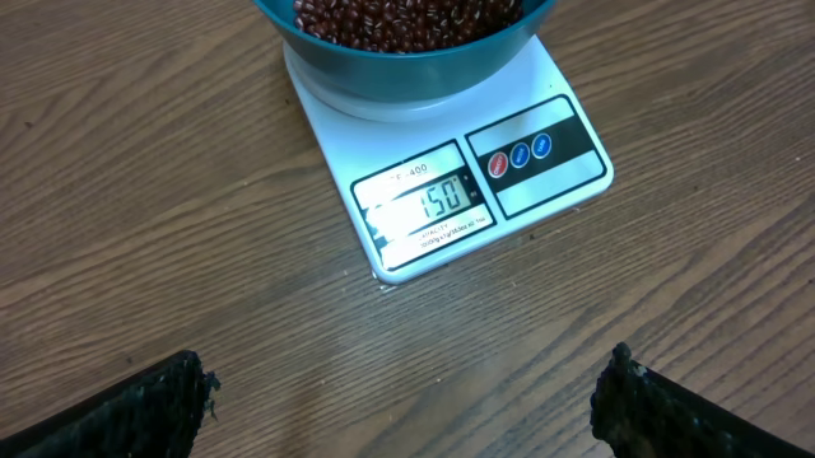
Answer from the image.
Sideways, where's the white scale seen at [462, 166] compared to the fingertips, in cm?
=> Just about 3.1 cm to the right.
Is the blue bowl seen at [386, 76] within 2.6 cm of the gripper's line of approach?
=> no
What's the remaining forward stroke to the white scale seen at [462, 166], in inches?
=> About 6.3 in along the axis.
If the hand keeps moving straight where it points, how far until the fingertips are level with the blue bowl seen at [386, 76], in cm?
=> About 12.1 cm, forward only.
